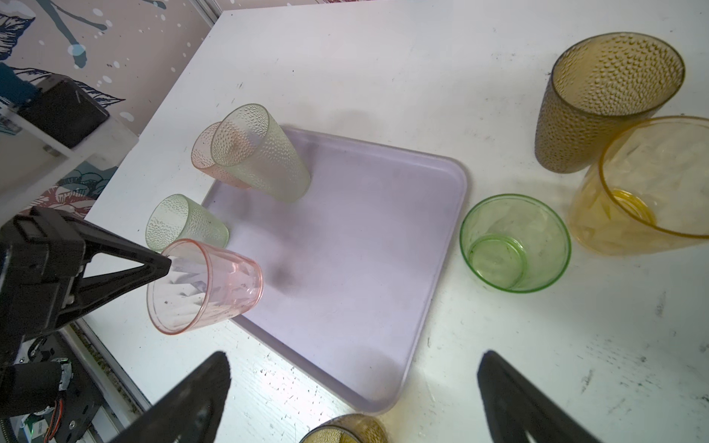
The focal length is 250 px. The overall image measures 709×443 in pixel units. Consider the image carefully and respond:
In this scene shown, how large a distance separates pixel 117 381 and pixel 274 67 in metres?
0.559

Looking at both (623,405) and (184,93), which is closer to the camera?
(623,405)

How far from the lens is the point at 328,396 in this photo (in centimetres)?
27.1

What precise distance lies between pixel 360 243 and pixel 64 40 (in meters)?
0.717

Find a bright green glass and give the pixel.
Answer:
[514, 243]

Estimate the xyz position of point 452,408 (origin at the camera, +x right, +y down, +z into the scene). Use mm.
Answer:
(90, 159, 232)

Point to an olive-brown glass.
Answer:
(604, 99)

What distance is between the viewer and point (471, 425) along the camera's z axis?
0.735 feet

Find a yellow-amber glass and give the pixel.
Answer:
(651, 188)

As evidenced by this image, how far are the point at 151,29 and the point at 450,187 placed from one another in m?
0.785

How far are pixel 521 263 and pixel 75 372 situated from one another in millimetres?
629

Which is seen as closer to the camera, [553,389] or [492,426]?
[492,426]

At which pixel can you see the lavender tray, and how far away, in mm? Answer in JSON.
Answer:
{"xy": [366, 231], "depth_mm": 316}

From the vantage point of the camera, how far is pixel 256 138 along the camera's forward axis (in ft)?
1.103

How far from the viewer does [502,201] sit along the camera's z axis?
0.682ft

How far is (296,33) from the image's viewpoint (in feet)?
1.694

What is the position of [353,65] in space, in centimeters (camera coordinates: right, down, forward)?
(-0.2, -24.9, 42.8)

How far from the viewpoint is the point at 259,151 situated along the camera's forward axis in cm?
26.6

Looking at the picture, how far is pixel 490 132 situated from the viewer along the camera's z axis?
12.12 inches

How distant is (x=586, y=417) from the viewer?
203 millimetres

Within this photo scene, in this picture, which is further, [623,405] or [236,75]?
[236,75]
